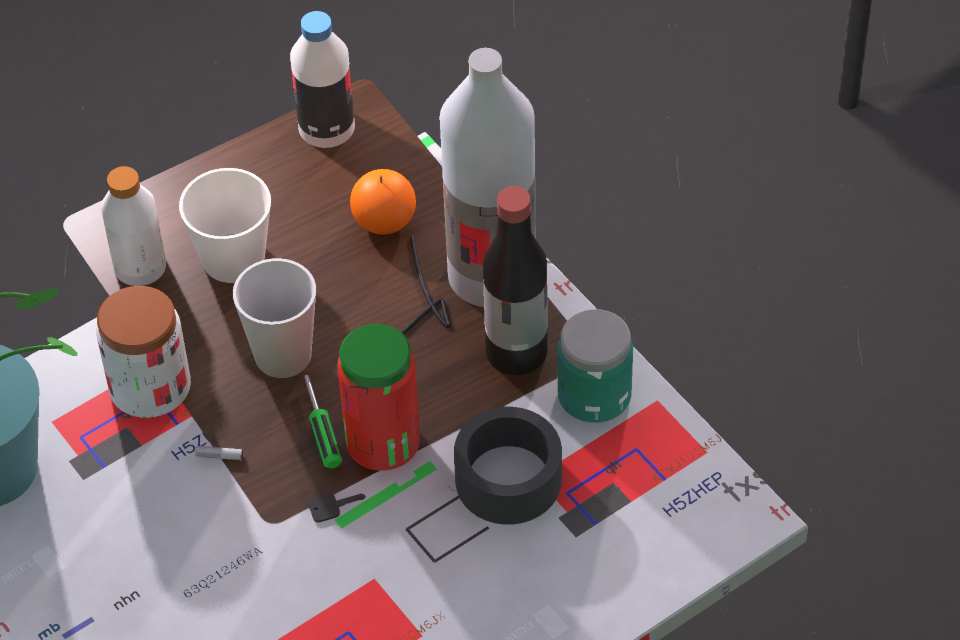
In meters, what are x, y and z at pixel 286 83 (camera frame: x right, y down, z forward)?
(-0.266, -0.325, 3.716)

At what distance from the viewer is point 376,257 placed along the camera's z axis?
106.56 inches

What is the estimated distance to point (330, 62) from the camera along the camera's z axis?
2.71 m

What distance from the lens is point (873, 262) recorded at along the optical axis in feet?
11.50

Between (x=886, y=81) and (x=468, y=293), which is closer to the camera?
(x=468, y=293)

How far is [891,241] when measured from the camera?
138.75 inches

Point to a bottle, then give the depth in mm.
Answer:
(515, 289), 2507 mm

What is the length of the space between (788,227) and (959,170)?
251mm

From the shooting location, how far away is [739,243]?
3.53m

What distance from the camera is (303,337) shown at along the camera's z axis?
2574 mm

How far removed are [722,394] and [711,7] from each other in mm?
665

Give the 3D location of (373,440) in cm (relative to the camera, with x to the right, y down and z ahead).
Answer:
(-9.9, 11.2, 250.5)

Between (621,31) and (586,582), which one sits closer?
(586,582)

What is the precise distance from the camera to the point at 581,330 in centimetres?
252.6

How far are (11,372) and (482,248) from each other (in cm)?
46.0

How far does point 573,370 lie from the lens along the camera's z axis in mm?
2521

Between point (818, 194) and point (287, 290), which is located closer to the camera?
point (287, 290)

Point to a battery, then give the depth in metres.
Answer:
(219, 453), 2.556 metres

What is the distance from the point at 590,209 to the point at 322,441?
1091 mm
